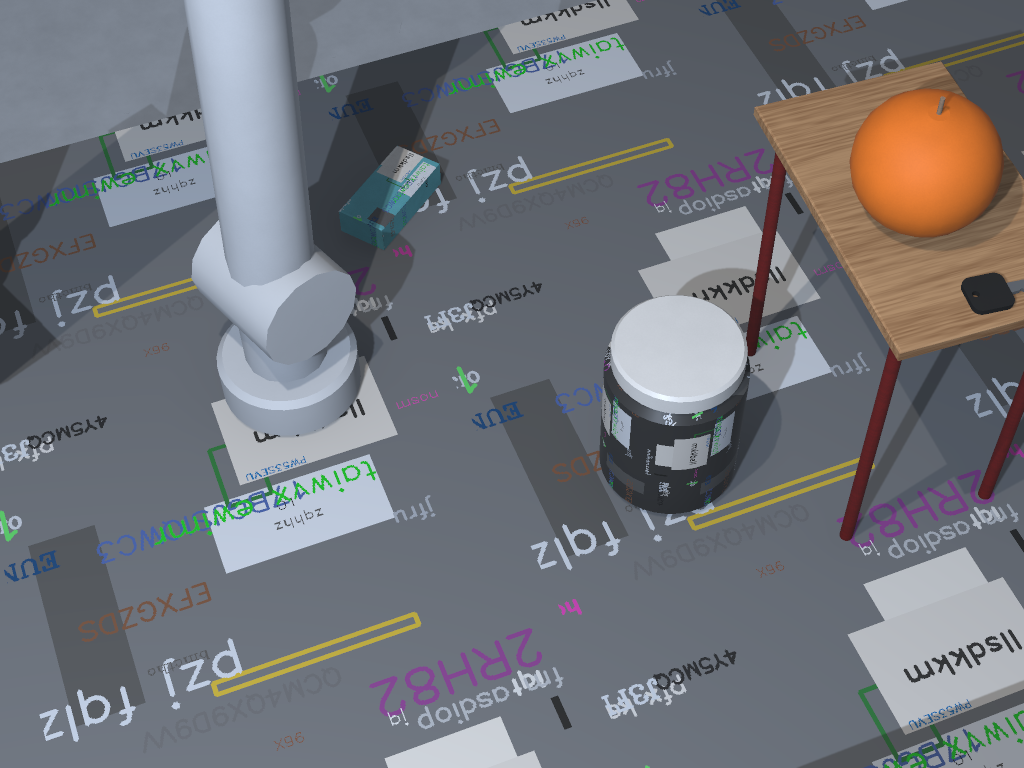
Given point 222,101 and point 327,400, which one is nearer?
point 222,101

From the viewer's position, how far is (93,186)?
3.961 feet

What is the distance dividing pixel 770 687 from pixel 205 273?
0.406 m

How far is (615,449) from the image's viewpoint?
100.8 centimetres

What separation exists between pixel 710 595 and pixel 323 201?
0.403 metres

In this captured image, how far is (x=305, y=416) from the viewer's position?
1059mm

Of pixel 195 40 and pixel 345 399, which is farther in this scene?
pixel 345 399

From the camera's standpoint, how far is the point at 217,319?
113.3cm

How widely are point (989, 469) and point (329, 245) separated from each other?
46.1 cm

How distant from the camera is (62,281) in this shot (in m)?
1.155

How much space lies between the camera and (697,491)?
1016 mm

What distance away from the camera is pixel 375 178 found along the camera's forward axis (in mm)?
1179

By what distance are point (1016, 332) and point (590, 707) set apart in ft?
1.285

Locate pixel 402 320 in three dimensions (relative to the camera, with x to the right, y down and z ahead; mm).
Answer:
(-72, -42, 1131)

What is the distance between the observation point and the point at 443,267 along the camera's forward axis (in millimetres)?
1158

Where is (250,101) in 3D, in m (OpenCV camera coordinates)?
(-0.134, -0.145, 0.875)

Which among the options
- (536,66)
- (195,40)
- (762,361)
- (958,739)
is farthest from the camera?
(536,66)
